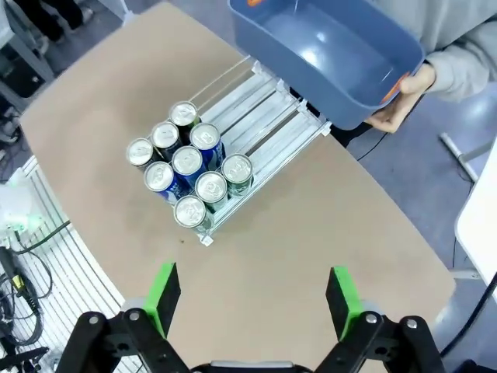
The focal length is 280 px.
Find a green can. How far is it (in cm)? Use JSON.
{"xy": [237, 170], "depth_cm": 45.9}
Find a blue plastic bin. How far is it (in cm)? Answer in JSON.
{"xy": [338, 50], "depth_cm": 42.8}
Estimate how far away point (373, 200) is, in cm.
59.3
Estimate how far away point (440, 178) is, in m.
1.56
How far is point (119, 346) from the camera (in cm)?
9.0
